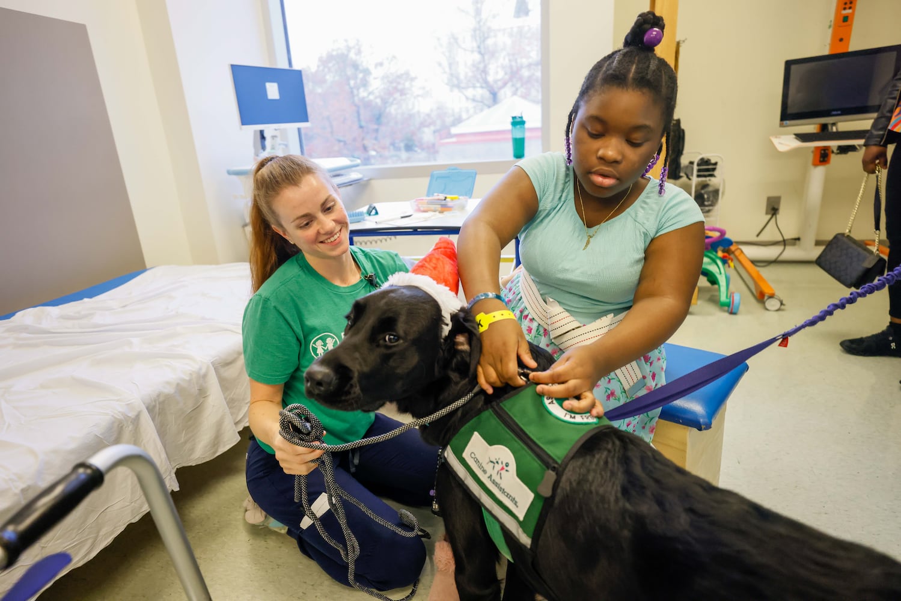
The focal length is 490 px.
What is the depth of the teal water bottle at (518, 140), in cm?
357.0
